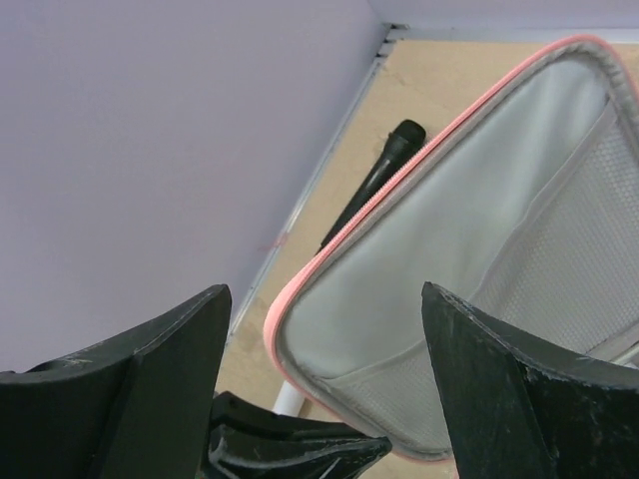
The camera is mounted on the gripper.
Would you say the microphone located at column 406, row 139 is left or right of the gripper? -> Right.
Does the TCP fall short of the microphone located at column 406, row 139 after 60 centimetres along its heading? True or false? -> False
